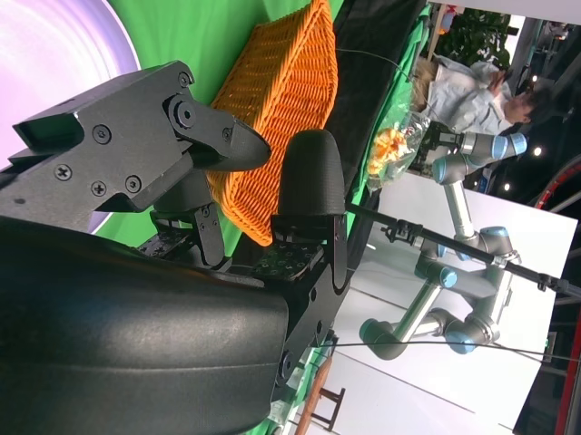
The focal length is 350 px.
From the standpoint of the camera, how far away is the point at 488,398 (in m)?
1.63

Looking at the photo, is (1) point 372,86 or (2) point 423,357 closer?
(1) point 372,86

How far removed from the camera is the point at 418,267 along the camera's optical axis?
1416 mm

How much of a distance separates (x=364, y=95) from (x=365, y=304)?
1.12 metres

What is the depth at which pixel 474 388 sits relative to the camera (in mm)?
1648

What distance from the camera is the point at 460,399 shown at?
5.428 feet

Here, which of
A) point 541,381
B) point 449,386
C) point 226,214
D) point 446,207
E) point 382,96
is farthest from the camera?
point 541,381

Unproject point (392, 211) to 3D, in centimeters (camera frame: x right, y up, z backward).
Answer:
(53.6, 2.7, -195.1)

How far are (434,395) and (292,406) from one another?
1.09 metres

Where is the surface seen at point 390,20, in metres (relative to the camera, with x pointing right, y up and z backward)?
(0.288, 0.595, -1.059)

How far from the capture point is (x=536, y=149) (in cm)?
540.0

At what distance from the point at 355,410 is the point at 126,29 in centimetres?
180.0

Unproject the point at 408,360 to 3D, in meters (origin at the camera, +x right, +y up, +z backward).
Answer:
(0.554, -0.710, -1.730)

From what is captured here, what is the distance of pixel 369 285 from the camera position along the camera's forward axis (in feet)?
5.90

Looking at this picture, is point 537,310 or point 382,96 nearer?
point 382,96

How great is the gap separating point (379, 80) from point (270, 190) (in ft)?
2.27

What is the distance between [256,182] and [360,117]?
60.8 centimetres

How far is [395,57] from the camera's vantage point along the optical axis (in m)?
1.03

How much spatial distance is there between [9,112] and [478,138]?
1227 millimetres

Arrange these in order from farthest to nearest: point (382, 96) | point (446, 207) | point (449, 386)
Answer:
point (446, 207) → point (449, 386) → point (382, 96)

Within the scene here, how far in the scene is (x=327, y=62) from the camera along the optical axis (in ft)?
1.65

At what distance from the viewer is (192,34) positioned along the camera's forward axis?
0.34m

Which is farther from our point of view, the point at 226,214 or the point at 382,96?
the point at 382,96
